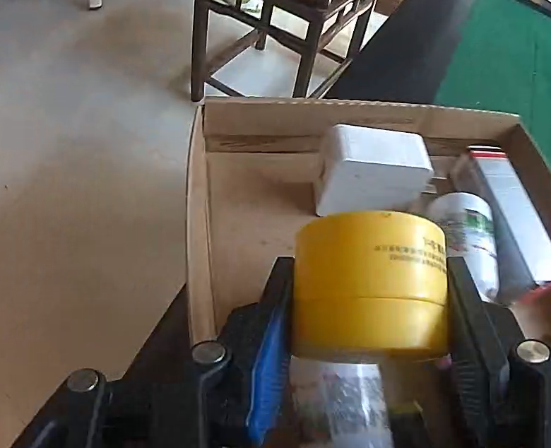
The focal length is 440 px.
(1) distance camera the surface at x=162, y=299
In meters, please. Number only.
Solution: 0.986
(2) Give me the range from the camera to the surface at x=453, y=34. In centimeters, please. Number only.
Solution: 37.6
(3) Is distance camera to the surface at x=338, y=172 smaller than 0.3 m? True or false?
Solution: true
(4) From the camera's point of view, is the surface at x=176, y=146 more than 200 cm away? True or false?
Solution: false
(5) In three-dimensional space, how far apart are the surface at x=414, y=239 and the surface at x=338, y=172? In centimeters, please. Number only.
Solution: 9.9
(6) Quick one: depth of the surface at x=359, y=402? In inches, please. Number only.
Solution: 5.6
